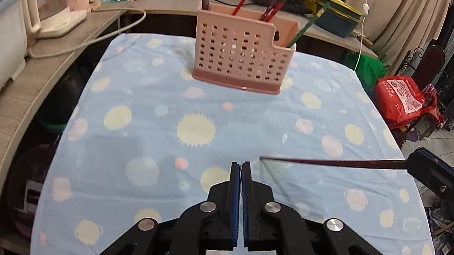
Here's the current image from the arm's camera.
1. Teleop here, how wide is the pink perforated utensil holder near column 241, row 57 so I can set the jaws? Measure in mm. Digits only.
182
2. Depth check: which is nearer the camera, the red bag near column 403, row 97 or the pink perforated utensil holder near column 241, row 57?
pink perforated utensil holder
3. Need depth of the light blue cloth near column 208, row 132 from the camera. Measure in mm. Digits only.
313
4. Give an estimate of the distance between the pink perforated utensil holder near column 241, row 57 and the light blue cloth near column 208, row 132. Measure in mm. Digits only.
150
